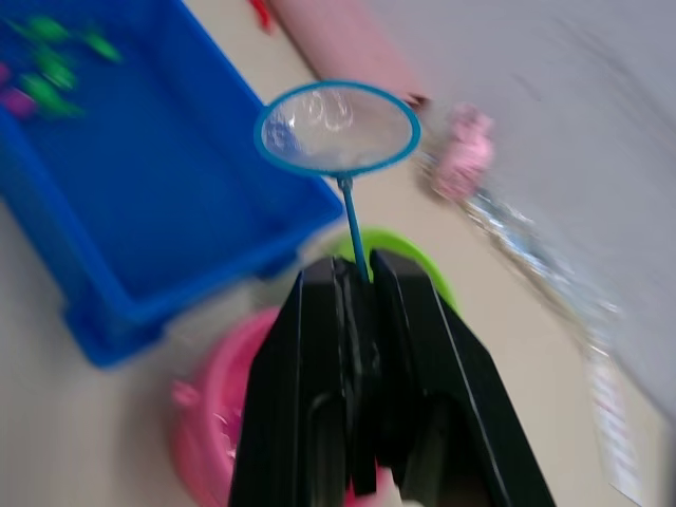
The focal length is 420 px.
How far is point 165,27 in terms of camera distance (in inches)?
13.00

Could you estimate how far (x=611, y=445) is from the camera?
0.482 m

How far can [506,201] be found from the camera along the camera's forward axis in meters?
0.613

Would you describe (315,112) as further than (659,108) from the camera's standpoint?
No

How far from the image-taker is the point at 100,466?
22.0 centimetres

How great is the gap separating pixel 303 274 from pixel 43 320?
0.238 meters

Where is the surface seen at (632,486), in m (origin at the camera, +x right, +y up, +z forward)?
(0.328, -0.264, 0.456)

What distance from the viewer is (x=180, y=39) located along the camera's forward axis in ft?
1.070

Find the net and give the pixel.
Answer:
[338, 129]

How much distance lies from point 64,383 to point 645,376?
681 millimetres

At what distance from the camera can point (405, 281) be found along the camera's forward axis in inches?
2.83

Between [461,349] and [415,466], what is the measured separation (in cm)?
2.0

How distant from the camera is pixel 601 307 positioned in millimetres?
587

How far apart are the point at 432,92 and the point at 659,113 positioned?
28.5 cm

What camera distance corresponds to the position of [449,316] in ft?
0.222

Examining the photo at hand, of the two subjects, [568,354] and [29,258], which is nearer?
[29,258]

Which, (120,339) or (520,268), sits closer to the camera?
(120,339)

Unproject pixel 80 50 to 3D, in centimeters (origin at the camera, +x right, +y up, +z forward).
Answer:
(-20.3, 15.8, 32.2)
